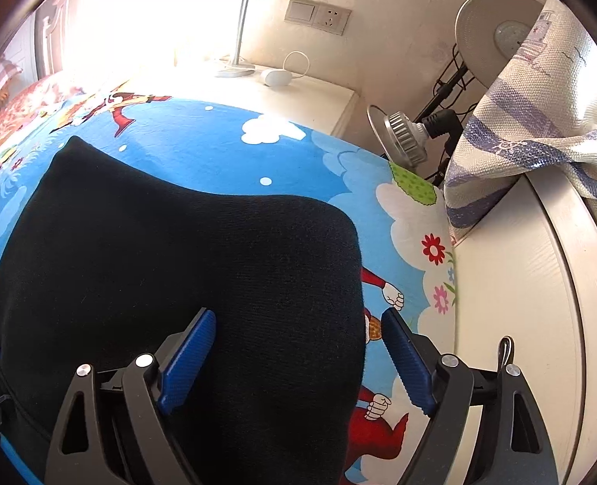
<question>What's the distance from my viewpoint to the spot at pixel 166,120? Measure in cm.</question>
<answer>28.3 cm.</answer>
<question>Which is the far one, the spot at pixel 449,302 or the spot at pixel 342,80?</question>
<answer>The spot at pixel 342,80.</answer>
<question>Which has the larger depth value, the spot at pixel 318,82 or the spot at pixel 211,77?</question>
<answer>The spot at pixel 318,82.</answer>
